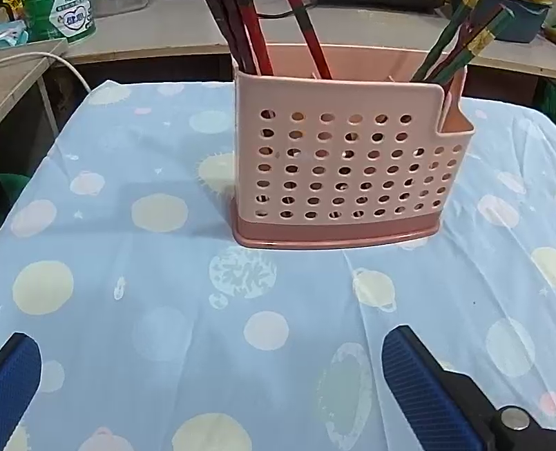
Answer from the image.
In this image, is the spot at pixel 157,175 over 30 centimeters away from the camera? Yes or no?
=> Yes.
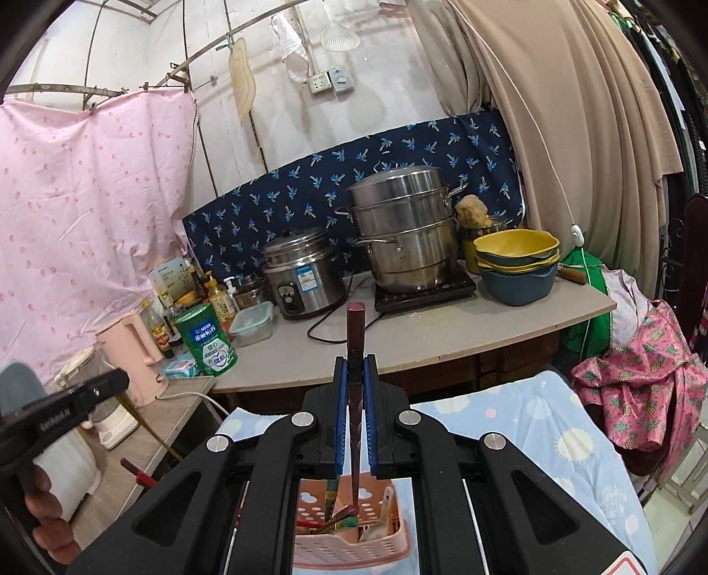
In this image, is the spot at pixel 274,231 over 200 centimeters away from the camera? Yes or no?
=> No.
